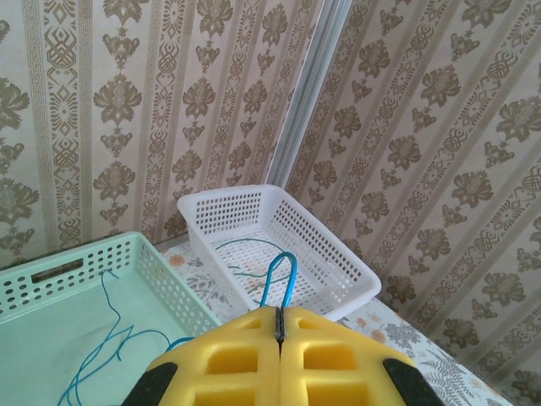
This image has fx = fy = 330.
Could you tell me how far apart pixel (x=50, y=375) and the mint basket at (x=169, y=279) really are?
Answer: roughly 7.3 in
depth check: pixel (x=65, y=13) beyond pixel (x=215, y=138)? True or false?
Answer: False
At which pixel can you see the white basket, and how far away, in inches?
Answer: (x=338, y=271), 25.7 in
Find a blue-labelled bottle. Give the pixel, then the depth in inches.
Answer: I don't see the blue-labelled bottle anywhere in the frame.
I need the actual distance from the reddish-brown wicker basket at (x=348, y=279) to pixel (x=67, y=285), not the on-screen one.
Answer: I don't see the reddish-brown wicker basket anywhere in the frame.
